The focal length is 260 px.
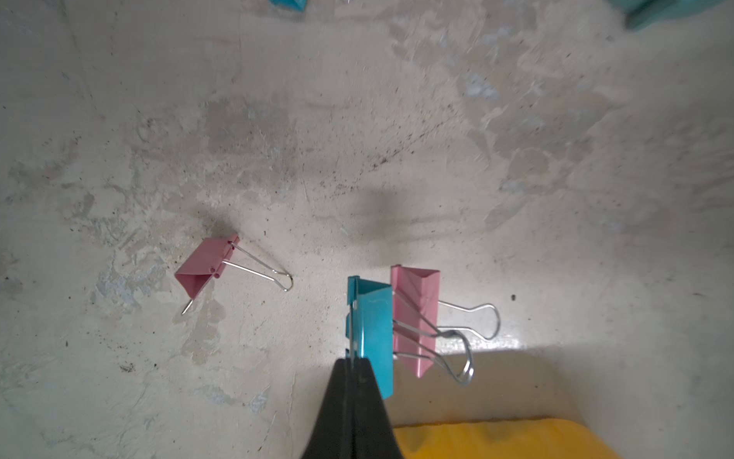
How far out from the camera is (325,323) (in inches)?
8.18

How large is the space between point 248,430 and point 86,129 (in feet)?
0.870

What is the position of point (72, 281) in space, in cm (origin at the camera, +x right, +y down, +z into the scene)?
(-24.9, 4.1, 20.8)

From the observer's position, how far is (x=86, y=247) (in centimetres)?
20.4

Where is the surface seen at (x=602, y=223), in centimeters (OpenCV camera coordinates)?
(16.7, -0.4, 19.4)

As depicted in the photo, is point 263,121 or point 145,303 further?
point 145,303

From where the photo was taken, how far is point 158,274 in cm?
20.5

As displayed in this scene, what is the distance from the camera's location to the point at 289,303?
0.206 meters

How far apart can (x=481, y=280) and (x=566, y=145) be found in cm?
10.6

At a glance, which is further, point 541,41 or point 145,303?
point 145,303

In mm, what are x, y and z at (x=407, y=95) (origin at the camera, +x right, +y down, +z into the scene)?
(28, -89, 184)

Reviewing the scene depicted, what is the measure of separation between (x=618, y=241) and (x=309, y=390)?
256 mm

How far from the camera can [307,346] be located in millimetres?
211

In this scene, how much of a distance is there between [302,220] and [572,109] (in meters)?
0.205

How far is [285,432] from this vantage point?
8.72 inches

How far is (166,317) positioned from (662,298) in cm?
38.1

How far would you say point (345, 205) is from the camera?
19.5 cm

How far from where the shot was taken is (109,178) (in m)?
0.196

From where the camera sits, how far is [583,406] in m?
0.213

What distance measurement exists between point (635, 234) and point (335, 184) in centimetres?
21.8
